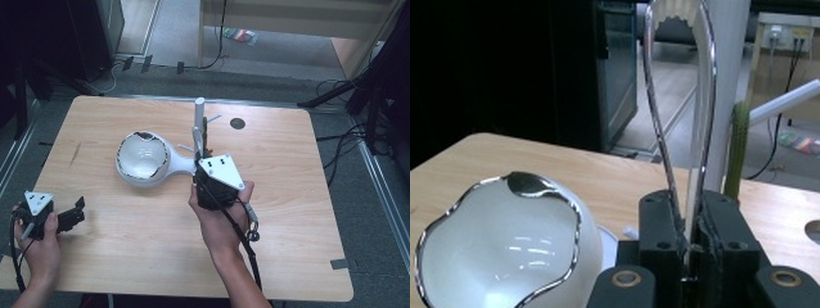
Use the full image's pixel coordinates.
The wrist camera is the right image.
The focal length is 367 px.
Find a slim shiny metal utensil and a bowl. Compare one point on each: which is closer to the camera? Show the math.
Slim shiny metal utensil: at (679, 102), depth ≈ 245.0 cm
Bowl: at (510, 253), depth ≈ 31.7 cm
Compare the depths: 31.7 < 245.0
Closer: bowl
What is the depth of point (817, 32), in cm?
126.8
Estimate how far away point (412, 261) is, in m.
0.368
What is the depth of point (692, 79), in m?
2.814
